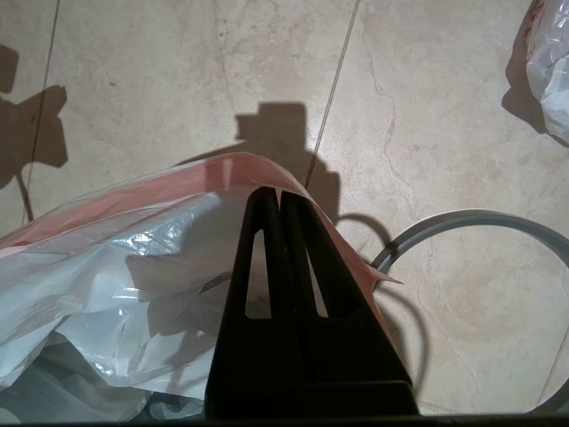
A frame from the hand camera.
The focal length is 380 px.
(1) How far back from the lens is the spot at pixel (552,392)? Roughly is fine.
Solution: 0.42 m
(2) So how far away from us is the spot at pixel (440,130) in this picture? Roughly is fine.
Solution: 0.38 m
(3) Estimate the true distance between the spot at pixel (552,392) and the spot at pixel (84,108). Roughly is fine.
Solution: 0.58 m
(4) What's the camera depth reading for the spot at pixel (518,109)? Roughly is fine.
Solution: 0.38 m
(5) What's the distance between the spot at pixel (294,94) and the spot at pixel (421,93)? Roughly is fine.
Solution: 0.12 m
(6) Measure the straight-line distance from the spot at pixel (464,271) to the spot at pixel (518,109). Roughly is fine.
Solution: 0.16 m
